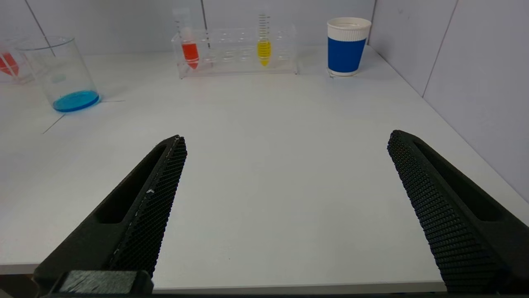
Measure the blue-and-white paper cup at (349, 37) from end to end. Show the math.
Actual span ≈ 10.7 cm
Edge pixels: (349, 17), (349, 75)
Span in the image = 75 − 17 = 58 px
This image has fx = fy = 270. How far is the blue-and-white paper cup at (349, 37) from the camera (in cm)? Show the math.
Distance = focal length × actual span / span in the image = 270 × 10.7 / 58 = 49.8 cm
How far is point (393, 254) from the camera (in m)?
0.23
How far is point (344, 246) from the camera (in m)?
0.23
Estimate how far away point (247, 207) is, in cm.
27.3
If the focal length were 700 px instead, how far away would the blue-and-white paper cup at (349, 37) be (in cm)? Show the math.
Distance = focal length × actual span / span in the image = 700 × 10.7 / 58 = 129.1 cm
